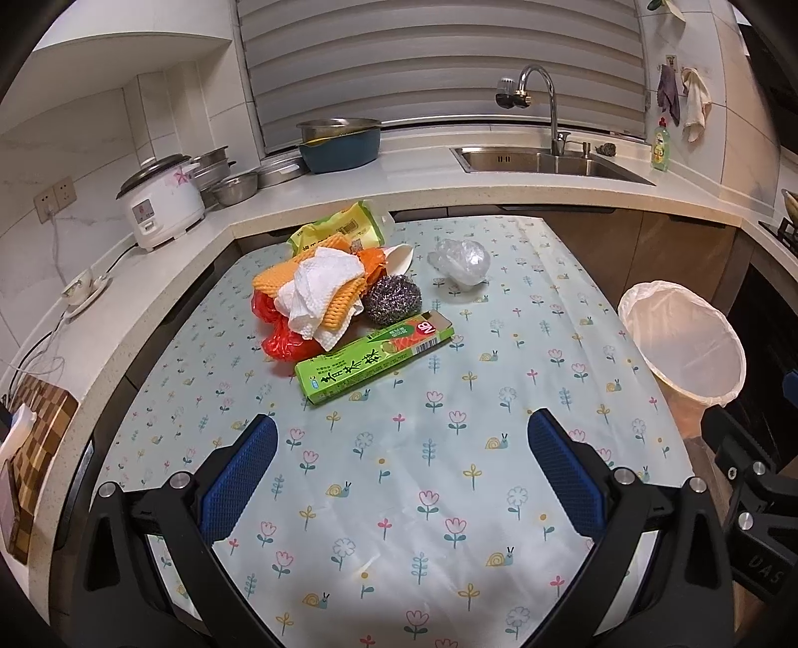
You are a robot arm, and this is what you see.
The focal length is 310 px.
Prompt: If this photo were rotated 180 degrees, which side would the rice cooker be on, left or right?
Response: right

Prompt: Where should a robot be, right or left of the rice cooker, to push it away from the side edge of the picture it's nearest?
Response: left

